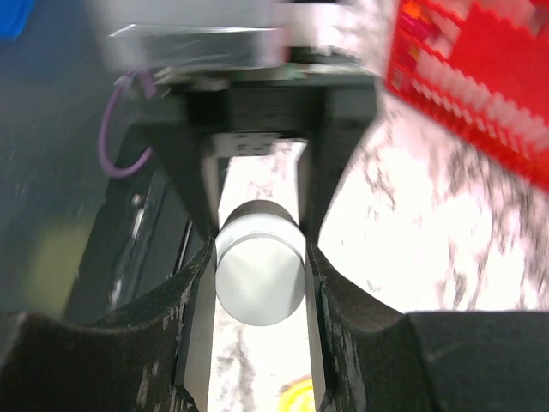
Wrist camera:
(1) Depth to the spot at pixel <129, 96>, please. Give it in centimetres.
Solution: 51 cm
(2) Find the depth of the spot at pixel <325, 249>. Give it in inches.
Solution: 16 in
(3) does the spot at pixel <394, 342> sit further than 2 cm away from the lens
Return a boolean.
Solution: True
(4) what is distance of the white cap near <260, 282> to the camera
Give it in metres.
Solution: 0.14 m
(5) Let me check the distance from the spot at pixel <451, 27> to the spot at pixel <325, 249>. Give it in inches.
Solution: 11 in
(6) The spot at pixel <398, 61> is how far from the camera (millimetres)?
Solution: 410 mm
